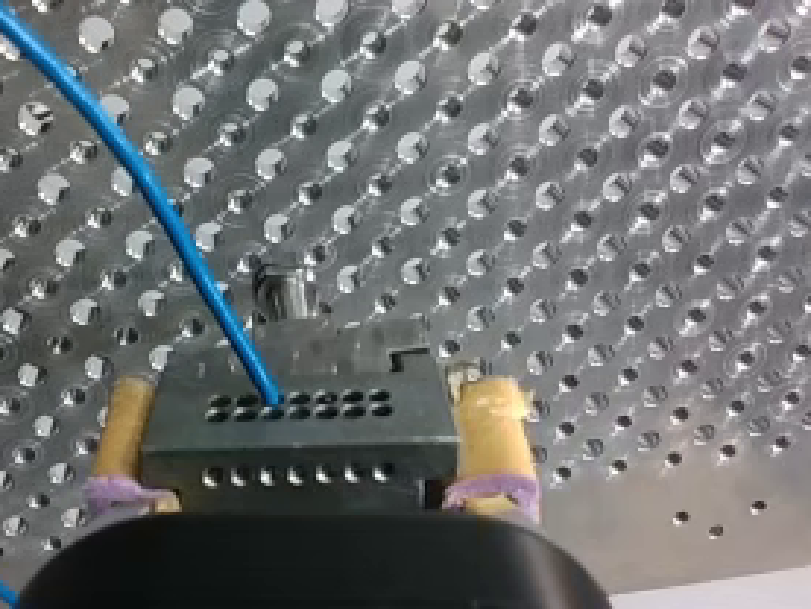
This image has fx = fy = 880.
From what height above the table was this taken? Approx. 22.9 centimeters.
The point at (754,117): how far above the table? Approx. 0.0 centimeters.
